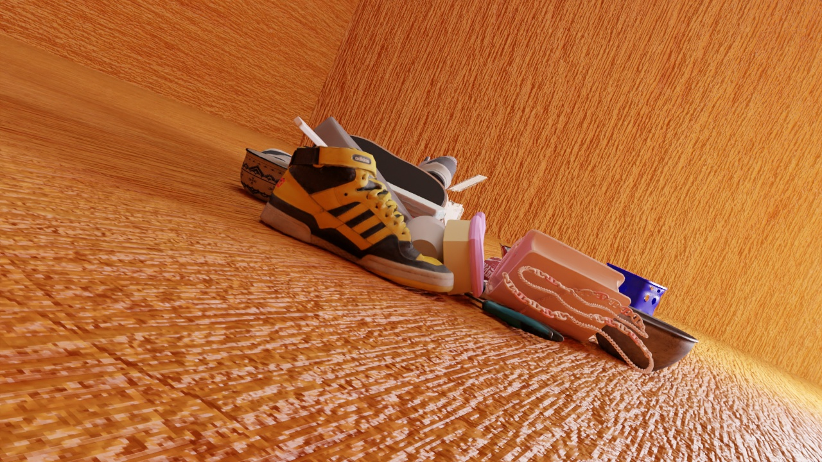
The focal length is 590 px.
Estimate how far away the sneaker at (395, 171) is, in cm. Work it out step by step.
Opposite edges: (352, 136), (443, 218)
Real span across the view: about 23.3 cm
Span in the image = sqrt((443 - 352)^2 + (218 - 136)^2) = 122 px
Distance from the camera = focal length * real span / span in the image = 590 * 23.3 / 122 = 112.7 cm
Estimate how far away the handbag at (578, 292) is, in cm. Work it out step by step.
Opposite edges: (486, 282), (653, 360)
Real span across the view: about 22.9 cm
Span in the image = sqrt((653 - 486)^2 + (360 - 282)^2) = 184 px
Distance from the camera = focal length * real span / span in the image = 590 * 22.9 / 184 = 73.4 cm
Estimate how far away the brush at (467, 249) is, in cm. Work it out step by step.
Opposite edges: (478, 212), (476, 296)
Real span across the view: about 11.6 cm
Span in the image = sqrt((478 - 476)^2 + (296 - 212)^2) = 84 px
Distance from the camera = focal length * real span / span in the image = 590 * 11.6 / 84 = 81.5 cm
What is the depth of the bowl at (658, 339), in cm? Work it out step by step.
Opposite edges: (606, 326), (681, 359)
Real span across the view: about 11.5 cm
Span in the image = sqrt((681 - 606)^2 + (359 - 326)^2) = 82 px
Distance from the camera = focal length * real span / span in the image = 590 * 11.5 / 82 = 82.7 cm
